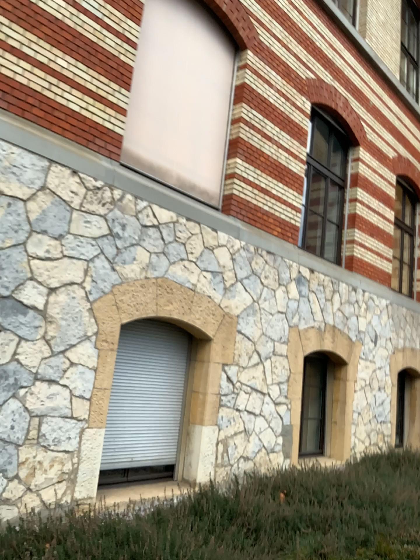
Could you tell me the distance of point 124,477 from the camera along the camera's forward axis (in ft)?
16.1

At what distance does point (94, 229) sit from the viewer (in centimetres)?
439

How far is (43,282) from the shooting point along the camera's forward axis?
3.95m

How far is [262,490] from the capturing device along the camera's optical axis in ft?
12.3

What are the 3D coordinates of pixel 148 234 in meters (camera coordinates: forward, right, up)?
(4.87, -0.63, 0.41)

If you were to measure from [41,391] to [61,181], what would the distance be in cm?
183

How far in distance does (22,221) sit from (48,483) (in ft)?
7.18

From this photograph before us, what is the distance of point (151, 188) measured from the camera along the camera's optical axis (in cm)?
495

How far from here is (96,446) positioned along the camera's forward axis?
4.31 m

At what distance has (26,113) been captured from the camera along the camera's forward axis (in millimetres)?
4074

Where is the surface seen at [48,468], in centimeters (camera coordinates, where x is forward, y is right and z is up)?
(390, -134, -162)

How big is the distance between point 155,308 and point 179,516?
216 cm

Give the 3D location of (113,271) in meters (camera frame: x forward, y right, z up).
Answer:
(4.55, -0.93, 0.03)

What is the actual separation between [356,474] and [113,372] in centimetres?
260

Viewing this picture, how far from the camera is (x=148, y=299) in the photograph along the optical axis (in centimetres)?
478

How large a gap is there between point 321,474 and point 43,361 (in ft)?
9.21

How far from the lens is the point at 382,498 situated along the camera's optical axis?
396cm

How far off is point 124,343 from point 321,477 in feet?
7.61
